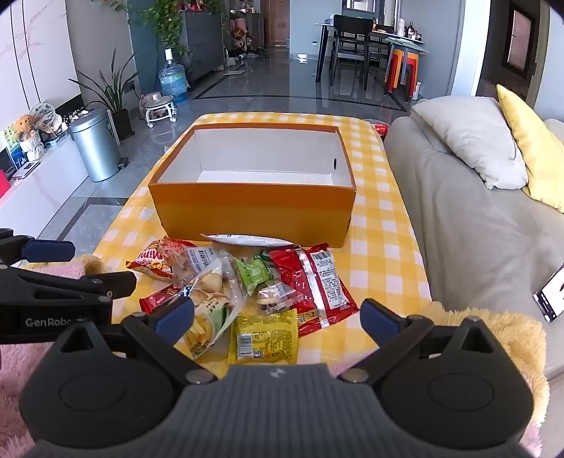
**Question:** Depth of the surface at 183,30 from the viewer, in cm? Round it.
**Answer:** approximately 198 cm

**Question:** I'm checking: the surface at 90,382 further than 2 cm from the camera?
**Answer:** yes

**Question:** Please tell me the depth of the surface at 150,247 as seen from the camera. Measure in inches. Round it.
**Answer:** approximately 14 in

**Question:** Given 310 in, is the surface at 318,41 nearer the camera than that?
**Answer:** yes

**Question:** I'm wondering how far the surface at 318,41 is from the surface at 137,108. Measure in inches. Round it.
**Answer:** approximately 134 in

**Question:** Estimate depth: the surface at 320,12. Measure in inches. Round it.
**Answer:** approximately 126 in

